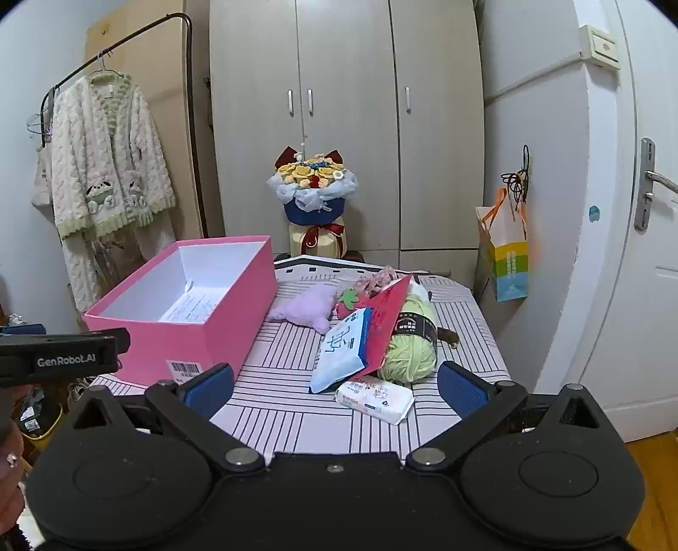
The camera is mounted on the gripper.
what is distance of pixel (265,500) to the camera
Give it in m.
0.05
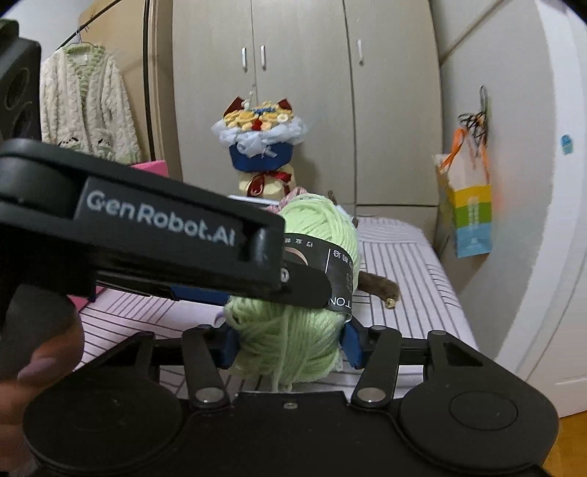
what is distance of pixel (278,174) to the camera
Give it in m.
0.82
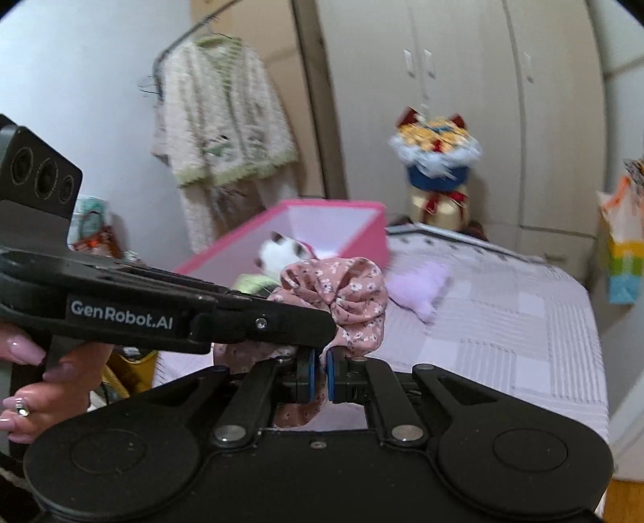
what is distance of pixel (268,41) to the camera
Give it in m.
1.07
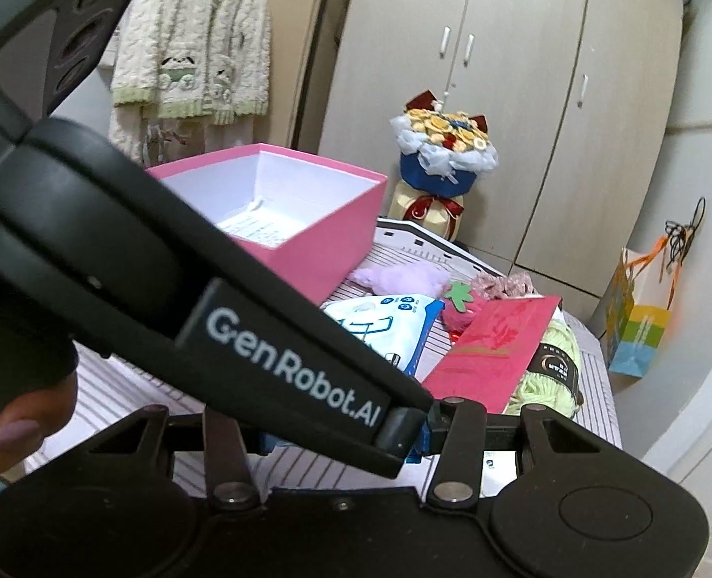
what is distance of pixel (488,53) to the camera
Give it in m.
0.88
